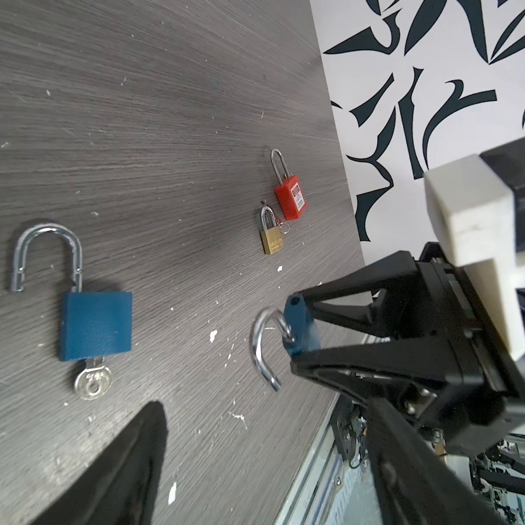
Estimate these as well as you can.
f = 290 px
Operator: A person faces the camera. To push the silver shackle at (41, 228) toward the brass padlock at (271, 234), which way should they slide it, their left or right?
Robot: Left
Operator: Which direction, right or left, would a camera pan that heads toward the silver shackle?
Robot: Left
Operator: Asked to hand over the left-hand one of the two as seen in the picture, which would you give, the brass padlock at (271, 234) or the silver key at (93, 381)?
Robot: The silver key
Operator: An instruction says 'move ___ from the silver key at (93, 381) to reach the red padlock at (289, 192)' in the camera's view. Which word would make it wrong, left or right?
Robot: Left
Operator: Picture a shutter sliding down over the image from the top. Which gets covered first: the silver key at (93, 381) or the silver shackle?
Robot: The silver shackle
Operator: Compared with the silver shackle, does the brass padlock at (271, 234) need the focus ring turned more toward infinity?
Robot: Yes
